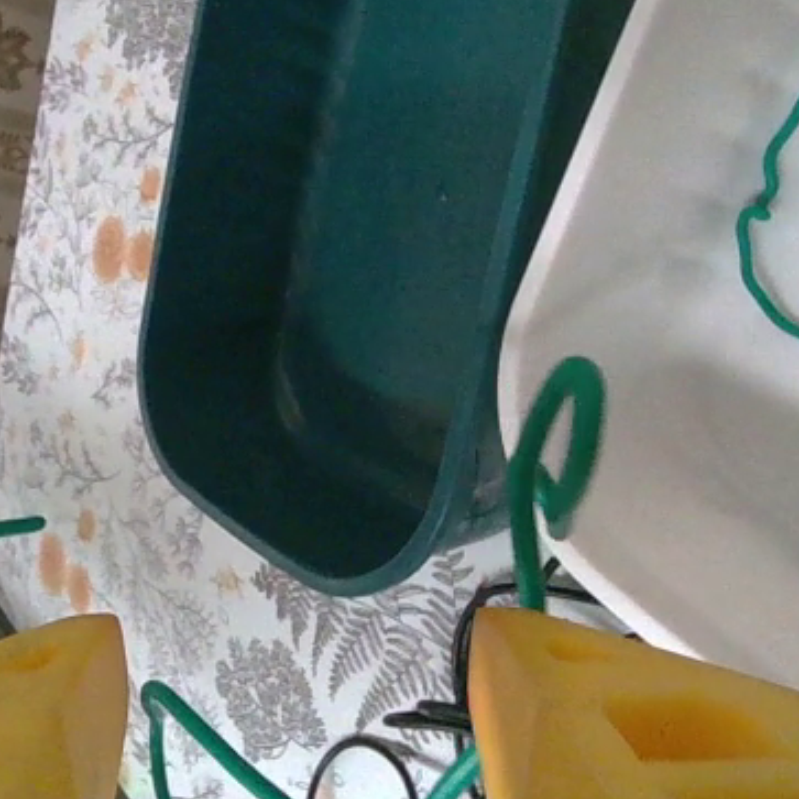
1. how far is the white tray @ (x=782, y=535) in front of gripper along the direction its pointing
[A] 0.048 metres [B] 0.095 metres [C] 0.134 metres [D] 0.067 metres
[B]
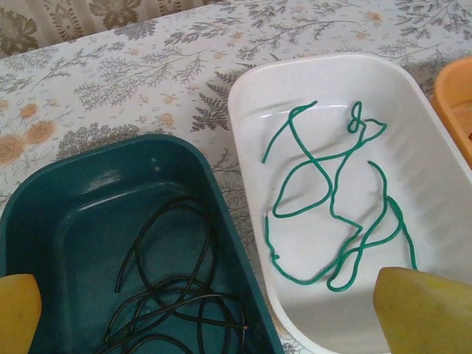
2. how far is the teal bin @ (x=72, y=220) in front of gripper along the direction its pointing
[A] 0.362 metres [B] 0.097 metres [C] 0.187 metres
[C]
